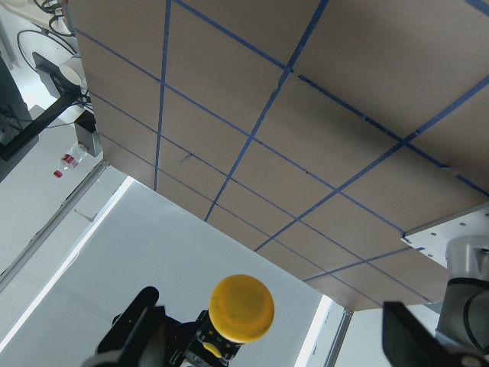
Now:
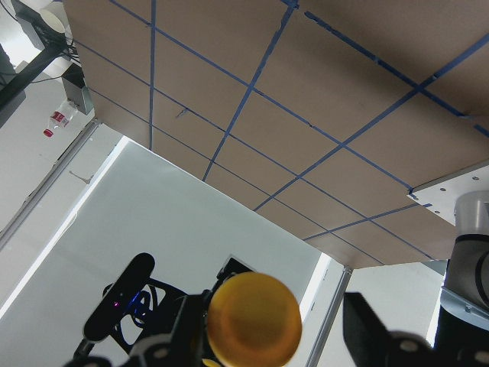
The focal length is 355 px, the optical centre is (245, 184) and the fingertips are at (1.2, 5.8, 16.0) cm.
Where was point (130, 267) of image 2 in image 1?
[137, 299]
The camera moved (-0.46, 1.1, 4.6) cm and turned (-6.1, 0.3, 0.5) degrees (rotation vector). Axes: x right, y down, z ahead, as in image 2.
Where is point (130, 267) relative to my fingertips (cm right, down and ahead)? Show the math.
In image 1: (137, 299)
Lens distortion: small
Without the rotation = (137, 299) rotated by (6.1, -0.3, -0.5) degrees = (139, 260)
Disparity in x = 139 - 130 = 9 px, too small to triangulate
Depth ≈ 33.5 cm
Right of the camera = (x - centre x) · depth / focal length = (130 - 245) · 33.5 / 355 = -10.9 cm
Down from the camera = (y - centre y) · depth / focal length = (267 - 184) · 33.5 / 355 = 7.8 cm
Offset = (right, down, depth) - fingertips = (-10.9, 7.8, 33.5) - (1.2, 5.8, 16.0) = (-12.1, 2.0, 17.5) cm
Between the fingers? no
